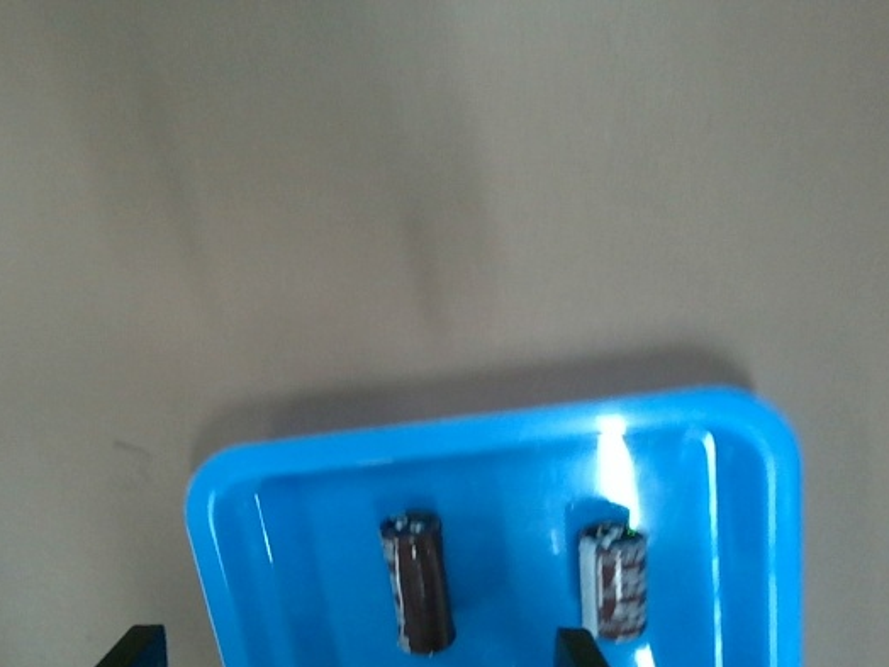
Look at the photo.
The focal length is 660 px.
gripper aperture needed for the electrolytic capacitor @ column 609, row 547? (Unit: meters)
0.027 m
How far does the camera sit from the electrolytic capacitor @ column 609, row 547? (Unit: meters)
0.282 m
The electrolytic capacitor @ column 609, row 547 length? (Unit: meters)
0.052 m
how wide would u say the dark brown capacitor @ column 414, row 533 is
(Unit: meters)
0.024 m
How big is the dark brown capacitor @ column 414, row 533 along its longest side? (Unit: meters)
0.066 m
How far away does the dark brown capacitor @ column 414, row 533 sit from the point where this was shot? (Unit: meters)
0.290 m
